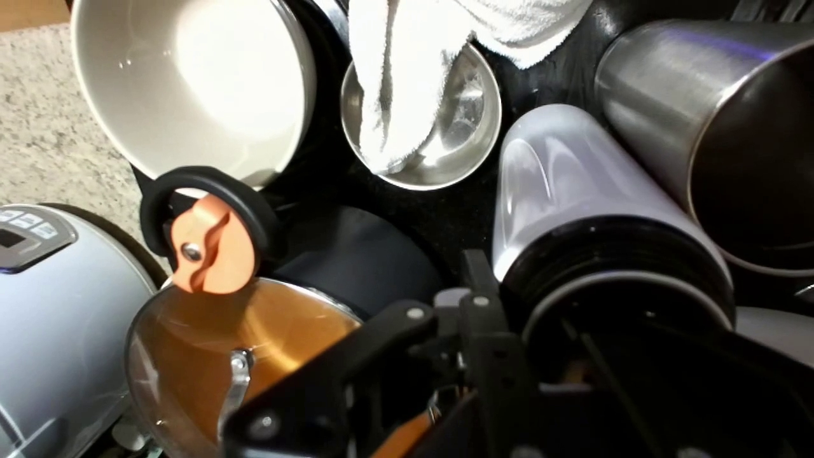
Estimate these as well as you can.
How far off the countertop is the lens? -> approximately 35 centimetres
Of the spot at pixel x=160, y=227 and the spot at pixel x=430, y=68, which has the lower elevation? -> the spot at pixel x=430, y=68
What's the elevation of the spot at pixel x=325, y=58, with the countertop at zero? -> approximately 3 centimetres
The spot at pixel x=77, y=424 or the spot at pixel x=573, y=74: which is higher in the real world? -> the spot at pixel x=77, y=424
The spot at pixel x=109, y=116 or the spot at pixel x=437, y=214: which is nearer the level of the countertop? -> the spot at pixel x=437, y=214
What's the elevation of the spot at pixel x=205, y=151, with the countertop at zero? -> approximately 7 centimetres
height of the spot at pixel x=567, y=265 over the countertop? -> approximately 23 centimetres
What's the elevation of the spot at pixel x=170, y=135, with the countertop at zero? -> approximately 8 centimetres
